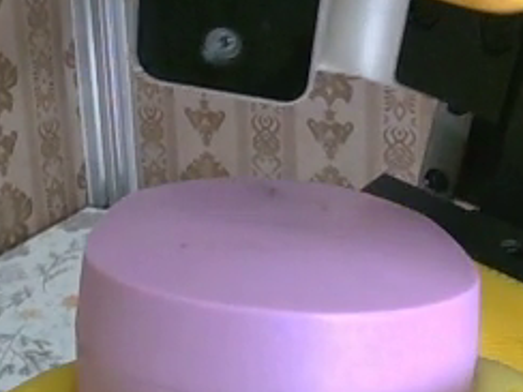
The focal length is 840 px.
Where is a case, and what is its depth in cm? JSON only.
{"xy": [277, 348], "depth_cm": 6.5}
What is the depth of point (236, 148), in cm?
88.0
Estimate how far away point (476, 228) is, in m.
0.161
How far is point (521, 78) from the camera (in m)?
0.161
